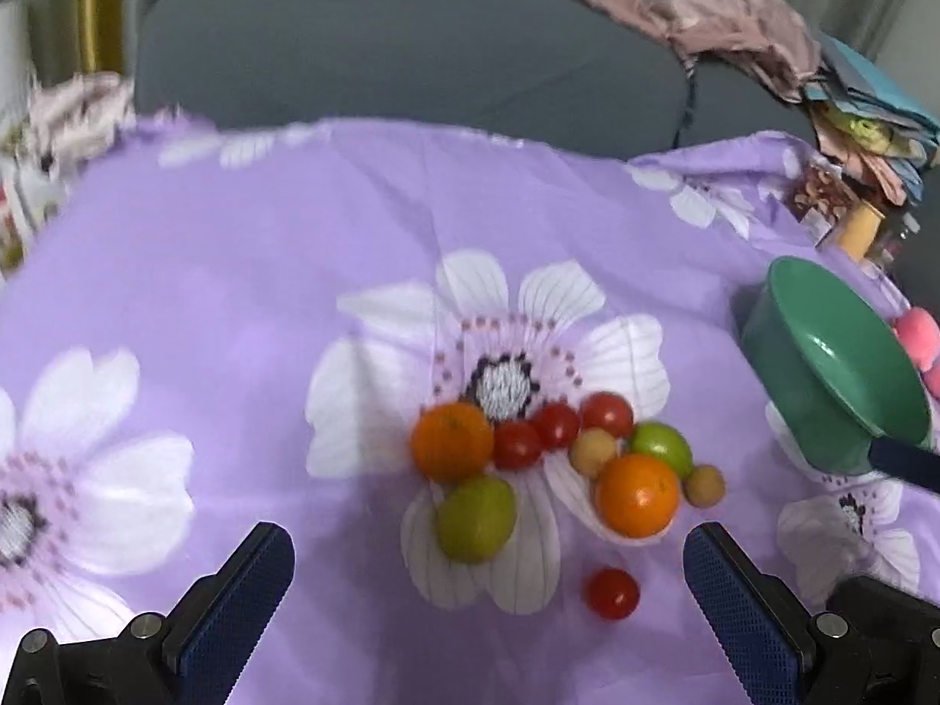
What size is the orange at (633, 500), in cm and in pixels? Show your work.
Actual size ≈ 4.3 cm
Opposite edges: (618, 533), (655, 457)
Size in the image = √((655 - 618)² + (533 - 457)²) = 85 px
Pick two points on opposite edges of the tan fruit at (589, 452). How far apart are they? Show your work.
Actual size ≈ 2.7 cm
Opposite edges: (575, 469), (608, 432)
Size in the image = √((608 - 575)² + (469 - 432)²) = 50 px
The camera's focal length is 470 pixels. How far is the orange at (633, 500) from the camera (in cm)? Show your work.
Depth = focal length · actual size / size in the image = 470 · 4.3 / 85 = 23.8 cm
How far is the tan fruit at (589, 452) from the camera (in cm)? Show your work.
Depth = focal length · actual size / size in the image = 470 · 2.7 / 50 = 25.4 cm
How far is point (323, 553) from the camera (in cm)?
18.2
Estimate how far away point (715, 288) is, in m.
0.391
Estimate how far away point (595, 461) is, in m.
0.249
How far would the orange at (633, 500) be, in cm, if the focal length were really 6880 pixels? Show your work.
Depth = focal length · actual size / size in the image = 6880 · 4.3 / 85 = 348.0 cm
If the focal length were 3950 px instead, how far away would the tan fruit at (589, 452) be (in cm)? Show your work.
Depth = focal length · actual size / size in the image = 3950 · 2.7 / 50 = 213.3 cm
